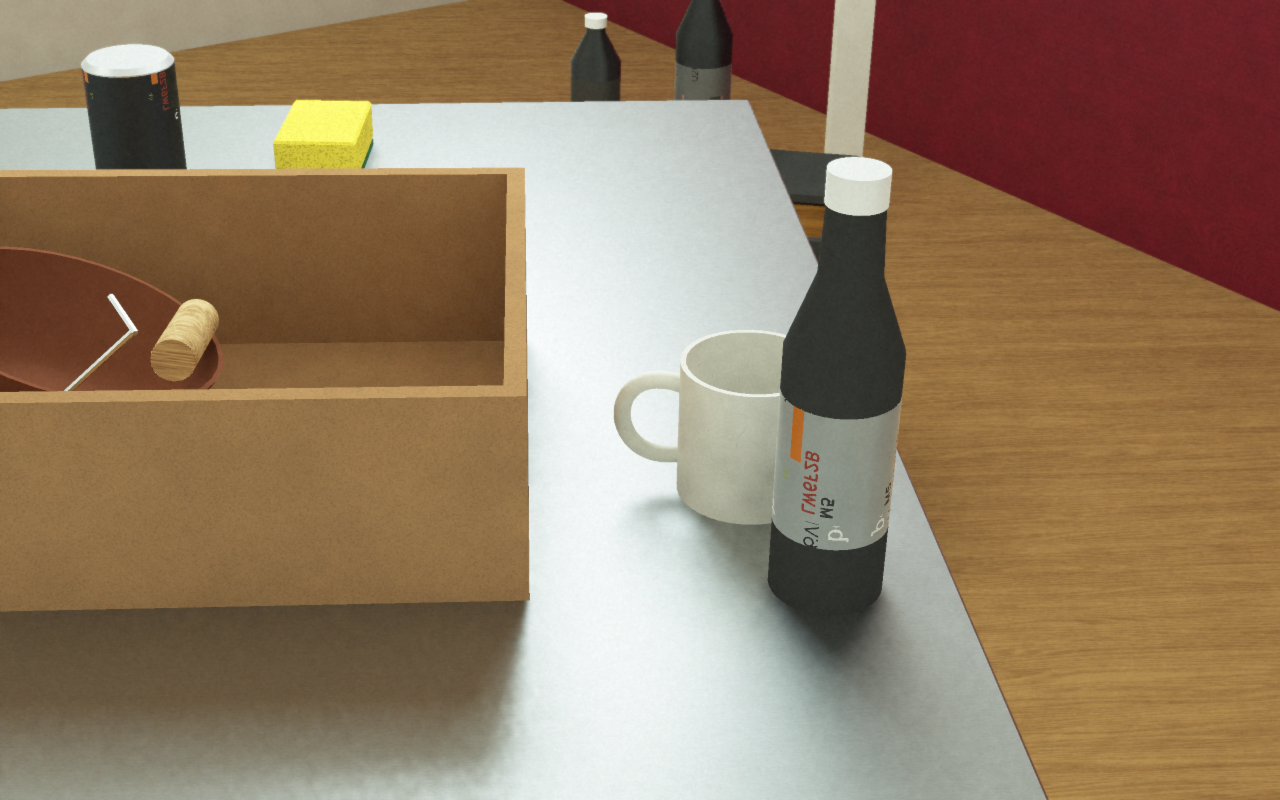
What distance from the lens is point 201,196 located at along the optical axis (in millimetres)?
1081

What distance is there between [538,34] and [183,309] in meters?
4.00

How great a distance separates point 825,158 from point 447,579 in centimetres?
164.4

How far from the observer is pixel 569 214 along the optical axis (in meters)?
1.34

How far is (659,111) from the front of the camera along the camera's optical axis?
5.077ft

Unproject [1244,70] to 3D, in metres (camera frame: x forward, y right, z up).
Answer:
(3.290, 1.147, 0.625)

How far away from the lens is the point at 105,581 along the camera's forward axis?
2.857 feet

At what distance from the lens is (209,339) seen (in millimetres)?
971

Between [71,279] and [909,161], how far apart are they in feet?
10.54

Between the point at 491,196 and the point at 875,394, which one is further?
the point at 491,196

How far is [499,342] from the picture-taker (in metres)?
1.14

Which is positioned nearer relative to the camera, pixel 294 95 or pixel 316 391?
pixel 316 391

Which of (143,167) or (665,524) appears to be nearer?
(665,524)

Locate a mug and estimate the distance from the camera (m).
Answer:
(718, 423), 0.933 m

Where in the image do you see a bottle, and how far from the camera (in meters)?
[839, 408], 0.827 meters

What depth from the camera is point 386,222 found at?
1.10 metres

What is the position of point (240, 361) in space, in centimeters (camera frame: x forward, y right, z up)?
(111.0, -25.6, 2.5)

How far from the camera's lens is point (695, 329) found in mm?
1168

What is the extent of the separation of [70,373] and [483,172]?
0.28 metres
